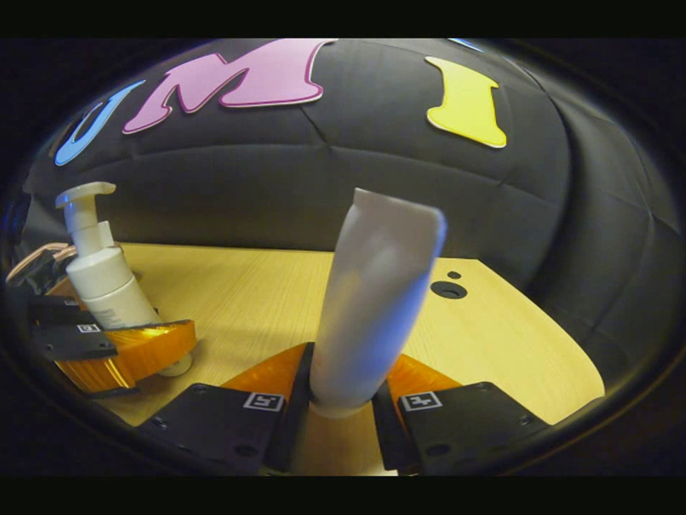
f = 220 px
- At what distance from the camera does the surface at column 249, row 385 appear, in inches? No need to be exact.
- Close to 3 inches.
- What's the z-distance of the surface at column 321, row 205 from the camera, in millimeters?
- The camera is 394 millimeters from the surface at column 321, row 205.
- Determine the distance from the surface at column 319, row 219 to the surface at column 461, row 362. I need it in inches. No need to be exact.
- Roughly 14 inches.
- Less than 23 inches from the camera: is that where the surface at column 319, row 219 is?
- Yes.
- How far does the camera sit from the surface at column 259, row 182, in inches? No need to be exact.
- The surface at column 259, row 182 sits about 14 inches away.
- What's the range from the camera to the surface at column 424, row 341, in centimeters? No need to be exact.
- Maybe 22 centimeters.
